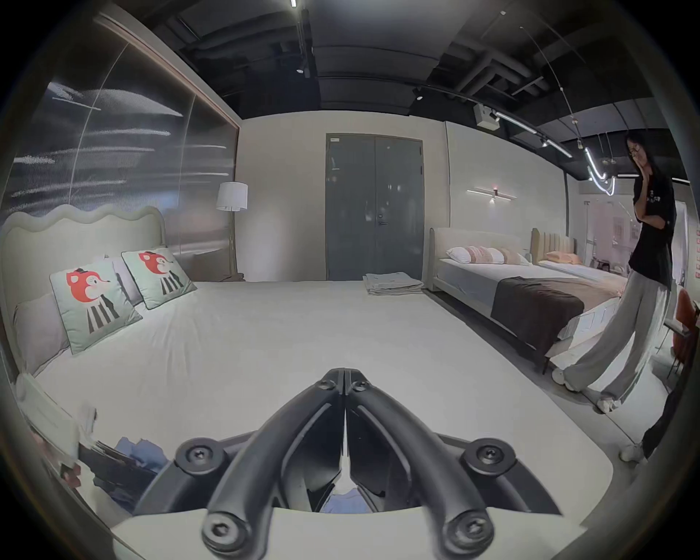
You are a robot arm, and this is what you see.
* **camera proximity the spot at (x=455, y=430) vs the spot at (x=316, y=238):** The spot at (x=455, y=430)
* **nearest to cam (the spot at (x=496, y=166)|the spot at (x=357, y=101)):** The spot at (x=357, y=101)
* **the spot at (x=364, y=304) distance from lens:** 93 cm
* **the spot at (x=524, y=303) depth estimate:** 116 cm
